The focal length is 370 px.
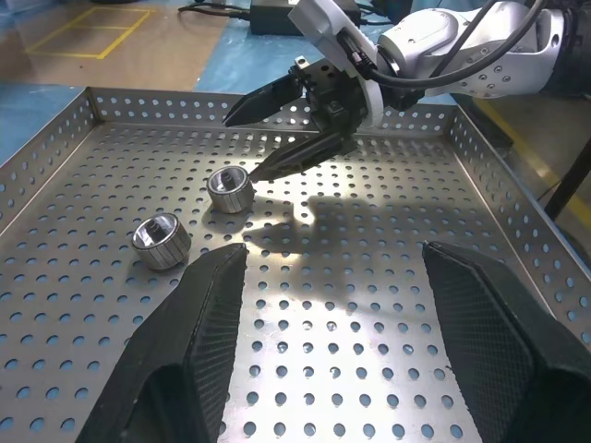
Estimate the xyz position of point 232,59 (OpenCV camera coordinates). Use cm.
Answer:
(-10.2, -25.6, 55.3)

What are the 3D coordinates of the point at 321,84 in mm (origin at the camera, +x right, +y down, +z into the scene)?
(18, -106, 271)

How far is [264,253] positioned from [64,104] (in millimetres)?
341

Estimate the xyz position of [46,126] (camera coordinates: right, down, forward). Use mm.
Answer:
(-222, -87, 312)

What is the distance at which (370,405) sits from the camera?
0.595ft

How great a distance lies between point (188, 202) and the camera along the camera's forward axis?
0.980 ft

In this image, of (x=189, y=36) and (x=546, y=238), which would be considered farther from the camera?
(x=189, y=36)

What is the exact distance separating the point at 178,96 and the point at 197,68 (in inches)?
6.71

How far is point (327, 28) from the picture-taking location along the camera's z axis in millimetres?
230

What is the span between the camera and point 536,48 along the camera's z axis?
0.253 m

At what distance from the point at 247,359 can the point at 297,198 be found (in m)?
0.148

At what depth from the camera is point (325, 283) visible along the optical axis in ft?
0.780

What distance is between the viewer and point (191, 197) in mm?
304

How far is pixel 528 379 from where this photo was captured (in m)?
0.060

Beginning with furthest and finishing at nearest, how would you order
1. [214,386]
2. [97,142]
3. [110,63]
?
[110,63]
[97,142]
[214,386]

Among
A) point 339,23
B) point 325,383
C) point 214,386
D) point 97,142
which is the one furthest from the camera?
point 97,142

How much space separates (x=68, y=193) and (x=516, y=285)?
0.331 m

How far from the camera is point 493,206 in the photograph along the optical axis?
0.303 metres

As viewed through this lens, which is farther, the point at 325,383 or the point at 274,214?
the point at 274,214

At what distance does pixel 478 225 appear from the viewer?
11.39 inches

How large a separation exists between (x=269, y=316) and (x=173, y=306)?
0.154 meters

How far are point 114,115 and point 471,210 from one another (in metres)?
0.374

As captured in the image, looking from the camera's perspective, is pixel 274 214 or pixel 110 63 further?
pixel 110 63
